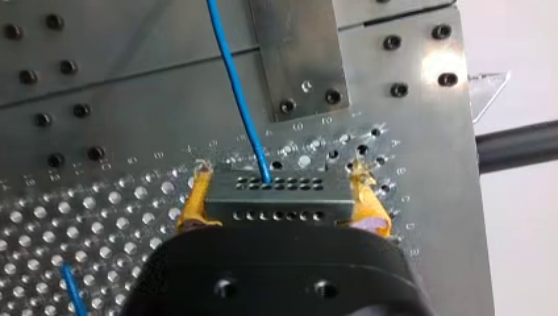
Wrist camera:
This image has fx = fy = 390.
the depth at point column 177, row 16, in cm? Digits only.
26.0
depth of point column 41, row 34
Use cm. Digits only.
26.8
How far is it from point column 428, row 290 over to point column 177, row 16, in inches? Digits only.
10.2
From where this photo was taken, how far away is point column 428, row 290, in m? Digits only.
0.287
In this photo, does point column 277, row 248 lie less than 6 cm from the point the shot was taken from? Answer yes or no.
no
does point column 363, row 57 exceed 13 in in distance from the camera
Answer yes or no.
no
